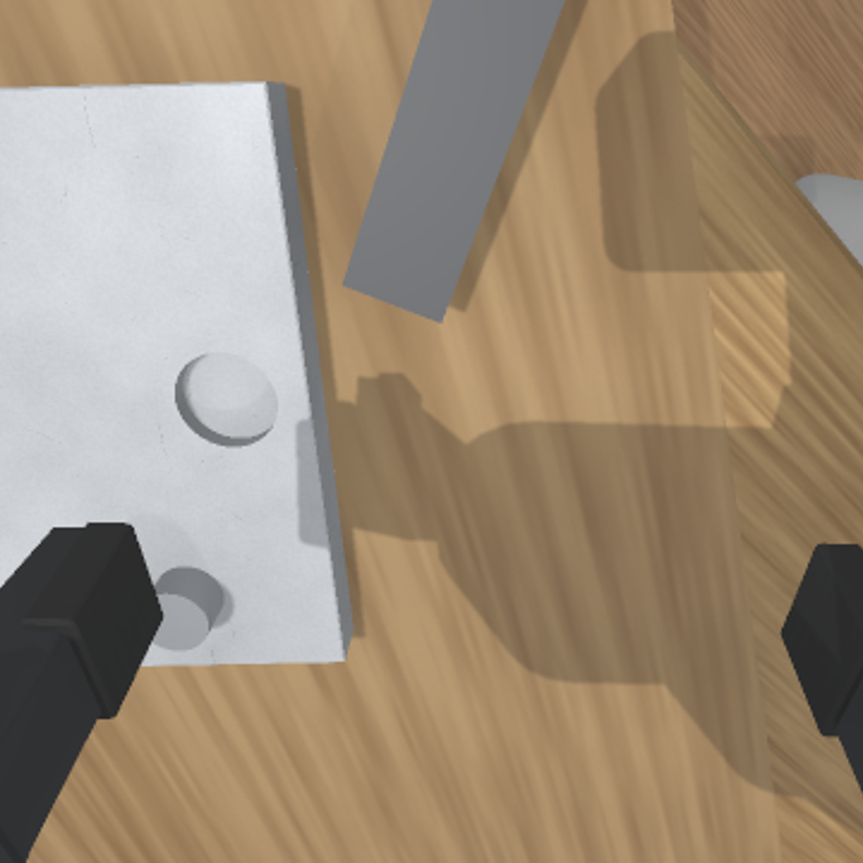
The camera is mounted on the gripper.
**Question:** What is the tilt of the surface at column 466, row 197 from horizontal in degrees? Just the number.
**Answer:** 0

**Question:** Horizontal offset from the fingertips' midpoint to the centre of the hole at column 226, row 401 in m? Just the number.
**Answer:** 0.06

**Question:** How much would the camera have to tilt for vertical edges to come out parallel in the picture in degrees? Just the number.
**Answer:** 65

